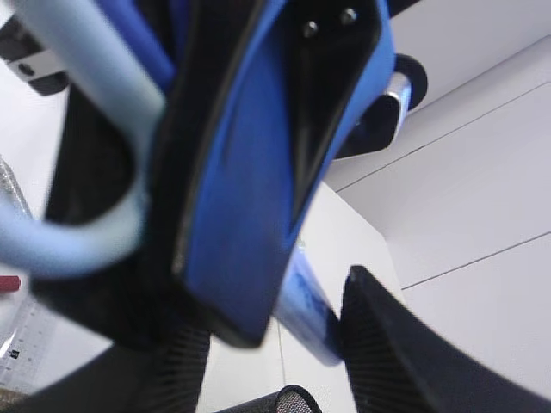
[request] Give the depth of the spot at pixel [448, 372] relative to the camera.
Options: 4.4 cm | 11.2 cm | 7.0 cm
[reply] 7.0 cm
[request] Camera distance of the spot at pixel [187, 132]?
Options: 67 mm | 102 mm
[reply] 67 mm
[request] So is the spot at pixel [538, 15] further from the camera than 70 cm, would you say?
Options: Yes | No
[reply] Yes
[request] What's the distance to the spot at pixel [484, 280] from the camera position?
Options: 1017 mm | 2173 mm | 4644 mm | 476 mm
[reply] 1017 mm
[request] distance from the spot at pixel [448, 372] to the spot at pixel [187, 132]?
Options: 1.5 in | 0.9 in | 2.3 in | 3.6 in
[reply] 2.3 in
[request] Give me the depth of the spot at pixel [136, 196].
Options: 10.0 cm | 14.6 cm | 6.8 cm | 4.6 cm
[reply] 6.8 cm
